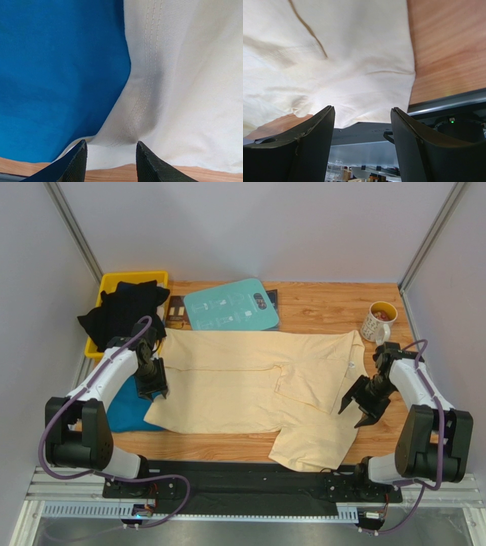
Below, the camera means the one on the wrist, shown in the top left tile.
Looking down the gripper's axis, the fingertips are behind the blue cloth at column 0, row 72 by 0.039 metres.
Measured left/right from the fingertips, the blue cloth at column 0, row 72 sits 0.080 metres left.
